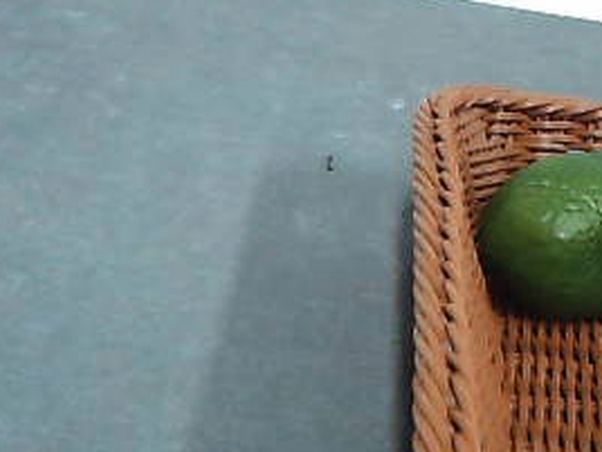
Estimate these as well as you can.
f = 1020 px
Which has the lower depth value, the spot at 79,39 or the spot at 59,432?
The nearer one is the spot at 59,432.
Depth reading at the spot at 124,151 (centimetres)?
46.0 cm from the camera.
Is the spot at 187,102 or is the spot at 293,387 the farther one from the camera?
It would be the spot at 187,102.
What depth would a depth sensor at the camera report for the spot at 540,284 (centimetres)?
It's 33.3 cm away.
Give an estimate of the distance between the spot at 59,432 and the spot at 540,284. Answer in centimetres.
Close to 15.7 cm.
Work out how far the spot at 526,297 is from the camera's viewpoint. Answer in centimetres.
I'd say 33.9 cm.
